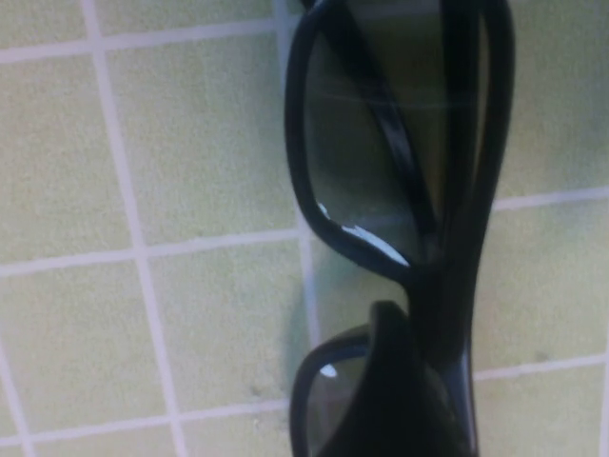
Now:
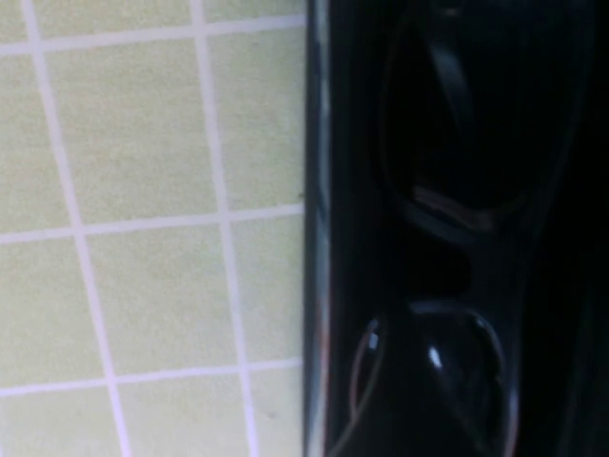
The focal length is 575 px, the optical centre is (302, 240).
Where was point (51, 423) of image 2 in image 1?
out of view
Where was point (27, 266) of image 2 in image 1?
out of view
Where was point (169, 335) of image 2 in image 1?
out of view
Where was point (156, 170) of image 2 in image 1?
out of view
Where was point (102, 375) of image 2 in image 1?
out of view
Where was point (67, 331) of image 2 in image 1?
out of view
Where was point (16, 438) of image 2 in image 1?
out of view
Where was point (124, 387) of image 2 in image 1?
out of view
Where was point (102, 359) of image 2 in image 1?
out of view
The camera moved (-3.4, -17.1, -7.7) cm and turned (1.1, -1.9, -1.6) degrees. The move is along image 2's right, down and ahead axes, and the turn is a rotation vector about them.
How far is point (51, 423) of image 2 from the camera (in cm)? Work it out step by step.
In image 1: out of view, so can't triangulate
Estimated depth ≈ 17.7 cm
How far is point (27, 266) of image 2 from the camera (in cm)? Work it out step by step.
In image 1: out of view, so can't triangulate
Estimated depth ≈ 16.0 cm
